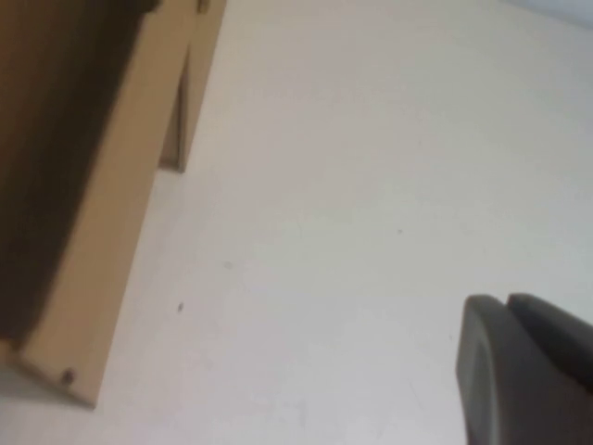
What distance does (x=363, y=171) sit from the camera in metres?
0.493

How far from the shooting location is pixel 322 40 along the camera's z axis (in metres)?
0.582

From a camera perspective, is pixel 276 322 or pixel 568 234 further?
pixel 568 234

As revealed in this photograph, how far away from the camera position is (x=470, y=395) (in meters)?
0.111

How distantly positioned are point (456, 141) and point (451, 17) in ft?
0.642

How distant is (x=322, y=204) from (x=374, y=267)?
0.069 metres

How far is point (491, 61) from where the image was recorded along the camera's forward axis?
0.613 meters

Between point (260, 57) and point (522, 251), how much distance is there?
11.85 inches

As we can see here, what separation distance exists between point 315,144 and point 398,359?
8.09 inches

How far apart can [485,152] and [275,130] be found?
202 mm

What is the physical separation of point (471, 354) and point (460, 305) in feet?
1.097

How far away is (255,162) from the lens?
18.75 inches

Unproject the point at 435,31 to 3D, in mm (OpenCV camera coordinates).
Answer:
(162, -220, 626)

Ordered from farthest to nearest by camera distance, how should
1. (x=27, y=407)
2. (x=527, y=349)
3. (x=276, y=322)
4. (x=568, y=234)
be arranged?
1. (x=568, y=234)
2. (x=276, y=322)
3. (x=27, y=407)
4. (x=527, y=349)

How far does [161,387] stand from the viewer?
1.174 feet

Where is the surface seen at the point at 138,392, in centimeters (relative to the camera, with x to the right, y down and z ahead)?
(-9.4, 10.3, 35.3)

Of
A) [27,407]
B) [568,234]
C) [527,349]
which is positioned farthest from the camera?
[568,234]

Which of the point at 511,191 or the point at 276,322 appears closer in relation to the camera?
the point at 276,322

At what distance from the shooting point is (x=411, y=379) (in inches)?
15.31

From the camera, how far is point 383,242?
1.487ft

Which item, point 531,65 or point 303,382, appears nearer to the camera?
point 303,382

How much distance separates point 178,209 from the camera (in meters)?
0.436

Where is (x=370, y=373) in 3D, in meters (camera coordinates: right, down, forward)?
(0.056, 0.100, 0.387)
